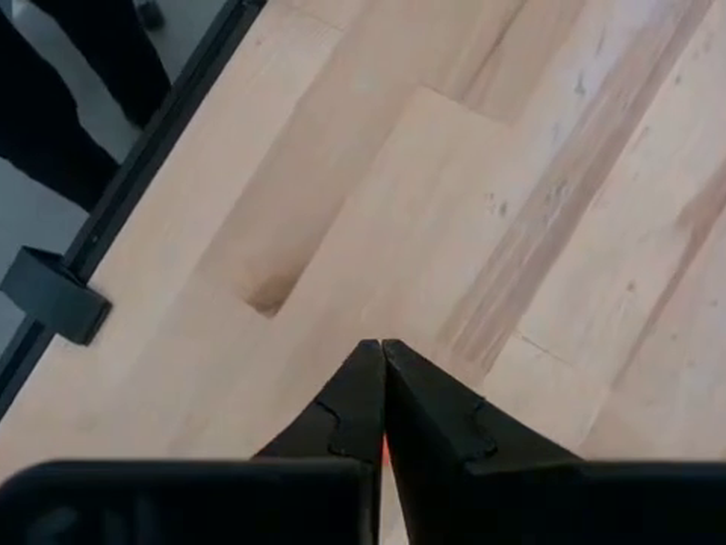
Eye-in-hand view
How far apart are the spot at pixel (93, 267) and the spot at pixel (325, 380) in real space, point to point? Measure in cm.

Approximately 13.0 centimetres.

How far does the spot at pixel (380, 58) lie from the point of view of this shot? Measure in cm.

Approximately 23.6 centimetres.

how much behind the spot at pixel (599, 447) is the spot at pixel (176, 108)
Measure in cm.

Approximately 3.4 centimetres.

